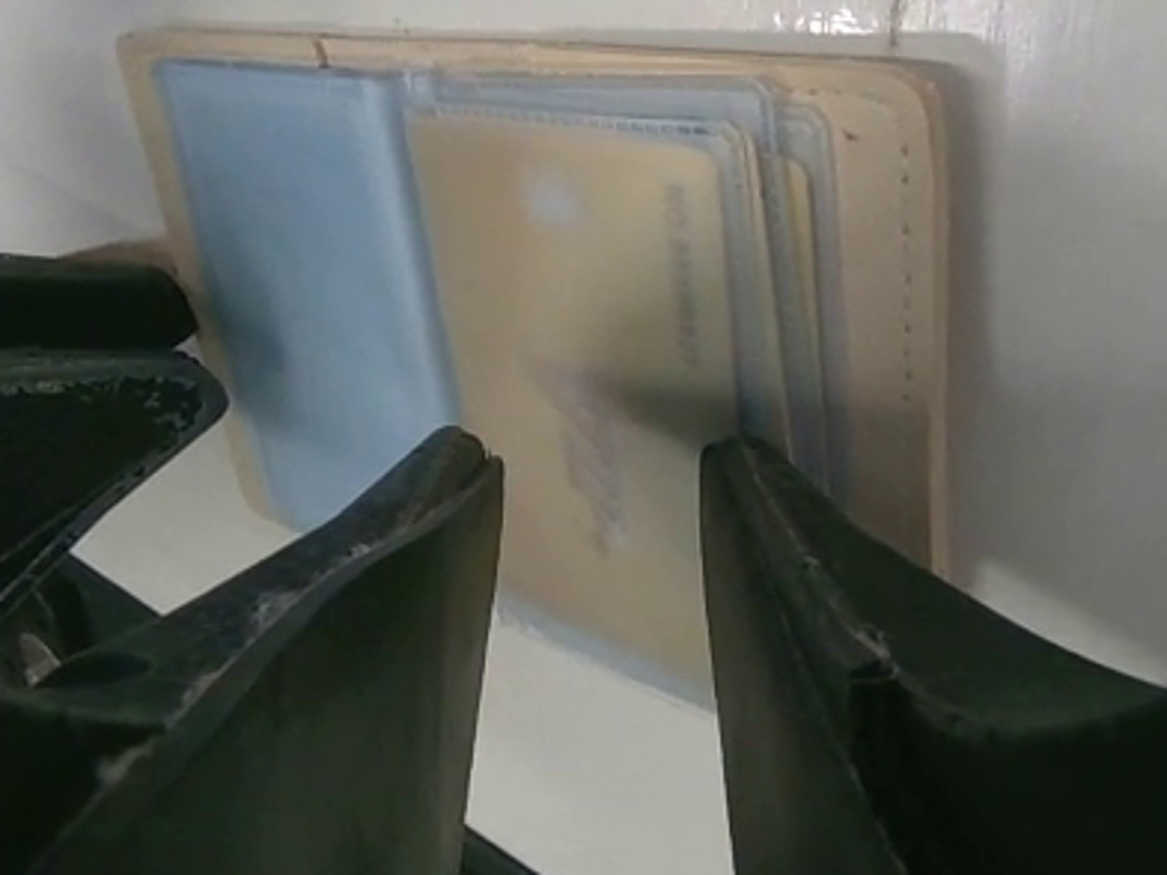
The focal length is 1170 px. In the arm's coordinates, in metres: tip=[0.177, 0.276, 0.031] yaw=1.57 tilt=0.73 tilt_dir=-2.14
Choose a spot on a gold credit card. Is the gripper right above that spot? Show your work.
Gold credit card: at (579, 251)
Spot straight below the gripper: (657, 413)
Gap right in the image ~ -0.013 m
Gap up in the image ~ 0.020 m
Image right, in the arm's axes = (cos(yaw), sin(yaw)) = (cos(1.57), sin(1.57)) = (0.001, 1.000)
Image up, in the arm's axes = (-sin(yaw), cos(yaw)) = (-1.000, 0.001)
Move = gap right * image right + gap up * image up = -0.013 * (0.001, 1.000) + 0.020 * (-1.000, 0.001) = (-0.020, -0.013) m
New position = tip + move = (0.177, 0.276) + (-0.020, -0.013) = (0.157, 0.263) m
Length of the move = sqrt((-0.020)**2 + (-0.013)**2) = 0.024 m
Lined up (within 0.02 m)? 0.024 >= 0.02, so no
